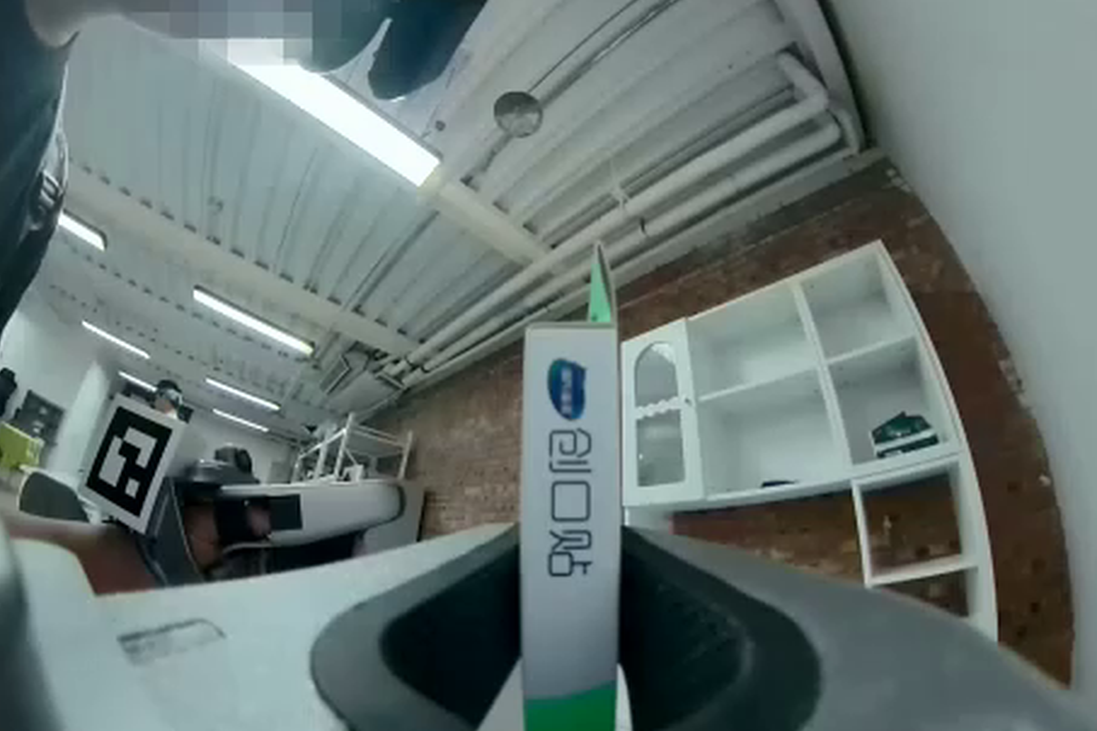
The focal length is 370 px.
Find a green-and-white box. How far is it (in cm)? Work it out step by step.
Position in the image: (567, 555)
Edge pixels: (521, 513), (621, 513)
Apparent size = 621 - 521 = 100 px
Actual size ≈ 2.6 cm
Depth = focal length × actual size / apparent size = 370 × 2.6 / 100 = 9.6 cm
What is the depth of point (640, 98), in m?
1.57
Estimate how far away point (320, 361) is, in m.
4.19
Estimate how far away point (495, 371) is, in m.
2.88
